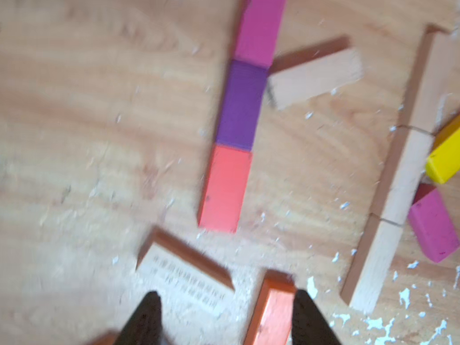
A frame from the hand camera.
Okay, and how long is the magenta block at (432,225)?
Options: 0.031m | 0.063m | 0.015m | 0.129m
0.063m
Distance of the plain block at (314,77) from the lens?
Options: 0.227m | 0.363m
0.227m
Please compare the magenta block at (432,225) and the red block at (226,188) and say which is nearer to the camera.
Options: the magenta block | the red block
the red block
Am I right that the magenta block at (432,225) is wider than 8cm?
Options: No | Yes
No
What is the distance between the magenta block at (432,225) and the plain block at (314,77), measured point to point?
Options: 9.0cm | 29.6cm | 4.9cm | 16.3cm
16.3cm
